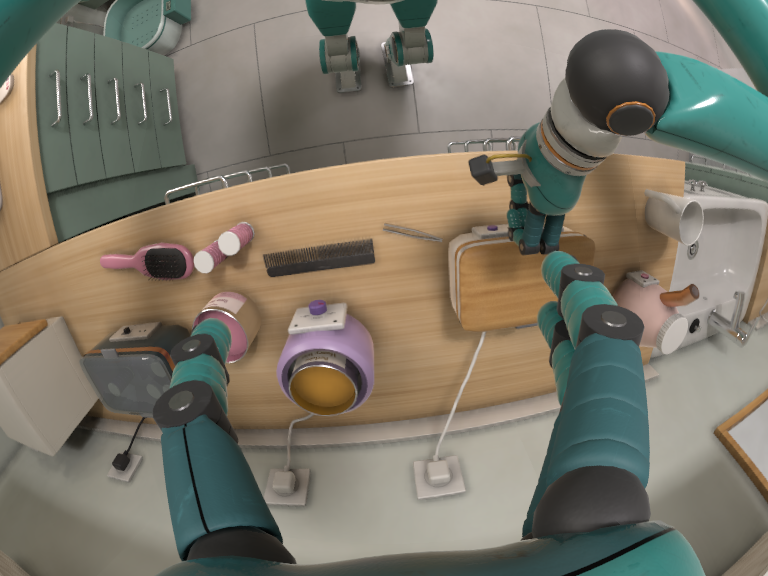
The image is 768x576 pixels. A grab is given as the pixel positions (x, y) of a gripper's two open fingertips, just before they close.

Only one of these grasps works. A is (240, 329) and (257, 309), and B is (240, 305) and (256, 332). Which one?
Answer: A

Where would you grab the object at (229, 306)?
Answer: [[238, 329], [265, 321]]

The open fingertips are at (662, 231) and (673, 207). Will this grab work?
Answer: No

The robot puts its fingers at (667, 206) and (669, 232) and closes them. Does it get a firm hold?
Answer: No

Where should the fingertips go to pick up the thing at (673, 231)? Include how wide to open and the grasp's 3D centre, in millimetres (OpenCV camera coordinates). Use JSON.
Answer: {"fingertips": [[665, 239], [674, 191]], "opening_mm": 89, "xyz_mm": [506, -128, 409]}

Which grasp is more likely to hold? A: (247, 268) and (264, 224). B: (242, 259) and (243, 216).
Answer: B

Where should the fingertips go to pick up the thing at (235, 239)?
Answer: [[227, 222], [247, 253]]

